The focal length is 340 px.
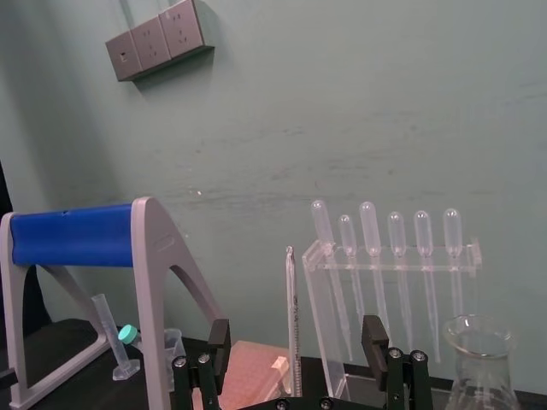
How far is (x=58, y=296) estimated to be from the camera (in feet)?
3.947

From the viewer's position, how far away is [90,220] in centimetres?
39.1

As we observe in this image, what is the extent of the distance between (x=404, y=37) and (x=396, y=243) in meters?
0.376

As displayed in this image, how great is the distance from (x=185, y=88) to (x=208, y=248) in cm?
38.8

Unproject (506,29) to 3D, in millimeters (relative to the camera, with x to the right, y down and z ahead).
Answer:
(320, -253, 466)

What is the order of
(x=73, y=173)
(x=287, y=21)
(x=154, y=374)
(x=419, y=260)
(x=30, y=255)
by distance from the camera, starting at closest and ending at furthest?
(x=419, y=260)
(x=154, y=374)
(x=30, y=255)
(x=287, y=21)
(x=73, y=173)

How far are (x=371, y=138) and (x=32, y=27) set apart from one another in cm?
93.3

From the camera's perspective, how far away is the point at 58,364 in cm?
58.4

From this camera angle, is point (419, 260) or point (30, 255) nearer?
point (419, 260)

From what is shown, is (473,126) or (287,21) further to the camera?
(287,21)

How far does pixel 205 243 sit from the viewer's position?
86.4cm

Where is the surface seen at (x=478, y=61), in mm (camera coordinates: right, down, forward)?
(296, -220, 490)

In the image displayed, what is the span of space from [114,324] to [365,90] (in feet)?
1.821

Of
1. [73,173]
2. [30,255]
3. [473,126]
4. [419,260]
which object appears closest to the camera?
[419,260]

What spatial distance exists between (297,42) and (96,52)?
1.755 ft

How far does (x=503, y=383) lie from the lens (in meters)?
0.229

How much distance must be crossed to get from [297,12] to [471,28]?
0.278 metres

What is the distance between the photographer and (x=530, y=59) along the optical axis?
0.464 meters

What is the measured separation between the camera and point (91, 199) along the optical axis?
102.4 cm

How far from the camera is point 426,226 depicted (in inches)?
11.72

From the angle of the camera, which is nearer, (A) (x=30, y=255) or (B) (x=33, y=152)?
(A) (x=30, y=255)

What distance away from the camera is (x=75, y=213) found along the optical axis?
406 mm

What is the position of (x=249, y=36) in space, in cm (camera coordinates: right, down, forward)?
(-5.2, -33.0, 63.3)
